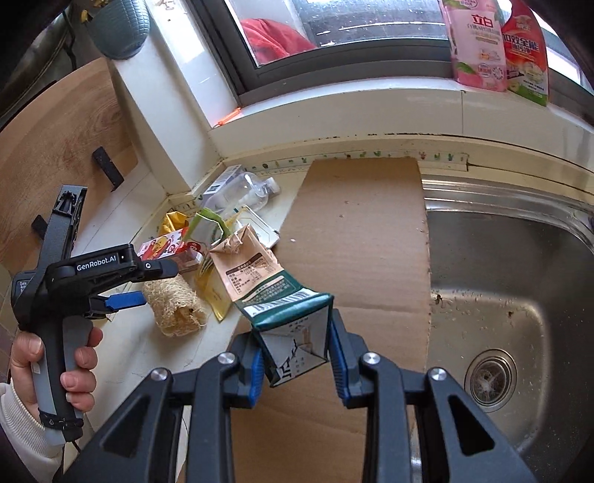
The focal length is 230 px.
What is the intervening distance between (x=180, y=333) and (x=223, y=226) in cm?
12.8

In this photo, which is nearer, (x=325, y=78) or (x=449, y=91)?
(x=449, y=91)

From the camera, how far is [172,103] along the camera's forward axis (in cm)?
29.1

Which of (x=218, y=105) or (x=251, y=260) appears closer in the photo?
(x=251, y=260)

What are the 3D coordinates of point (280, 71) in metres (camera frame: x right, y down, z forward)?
(-0.037, -0.387, 0.362)

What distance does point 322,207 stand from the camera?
26.7 centimetres

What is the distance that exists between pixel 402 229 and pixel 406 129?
17.3cm

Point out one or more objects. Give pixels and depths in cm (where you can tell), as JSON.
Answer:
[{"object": "steel sink", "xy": [520, 297]}, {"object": "cardboard sheet", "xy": [356, 230], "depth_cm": 22.5}, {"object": "loofah", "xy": [175, 305], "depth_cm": 19.3}]

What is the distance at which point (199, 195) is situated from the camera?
1.232 ft

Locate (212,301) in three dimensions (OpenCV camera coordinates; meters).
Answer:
(-0.093, 0.050, 0.234)

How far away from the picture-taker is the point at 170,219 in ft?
1.07

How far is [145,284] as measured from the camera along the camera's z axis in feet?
0.69

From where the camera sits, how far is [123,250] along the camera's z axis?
0.13 m

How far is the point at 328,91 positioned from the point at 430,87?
155 millimetres

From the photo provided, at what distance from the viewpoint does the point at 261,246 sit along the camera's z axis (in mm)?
148

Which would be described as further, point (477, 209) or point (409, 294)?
point (477, 209)

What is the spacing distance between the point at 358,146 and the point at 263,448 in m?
0.38

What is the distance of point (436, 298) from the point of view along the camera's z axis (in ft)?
1.11
